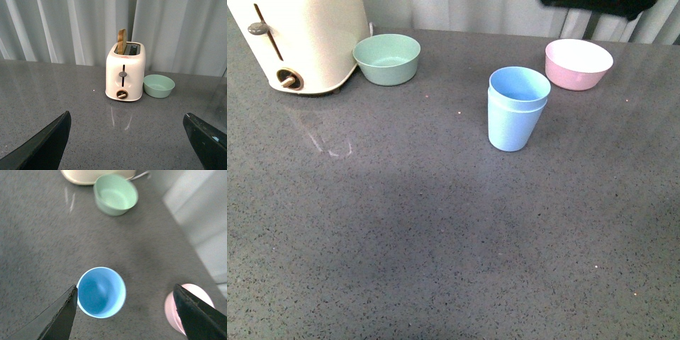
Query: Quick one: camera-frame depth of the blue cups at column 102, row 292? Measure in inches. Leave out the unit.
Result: 12.0
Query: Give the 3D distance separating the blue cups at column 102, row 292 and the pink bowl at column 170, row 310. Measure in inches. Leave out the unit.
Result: 6.3
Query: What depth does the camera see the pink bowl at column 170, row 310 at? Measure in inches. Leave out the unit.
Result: 12.4
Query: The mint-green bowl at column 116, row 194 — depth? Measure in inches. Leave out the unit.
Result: 16.7
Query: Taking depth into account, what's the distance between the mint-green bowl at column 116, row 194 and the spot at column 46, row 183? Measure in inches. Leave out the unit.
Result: 7.6
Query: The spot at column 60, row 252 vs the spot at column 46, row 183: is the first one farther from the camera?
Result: no
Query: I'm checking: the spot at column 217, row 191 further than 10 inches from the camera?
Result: yes
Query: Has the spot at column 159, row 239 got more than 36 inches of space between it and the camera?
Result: no
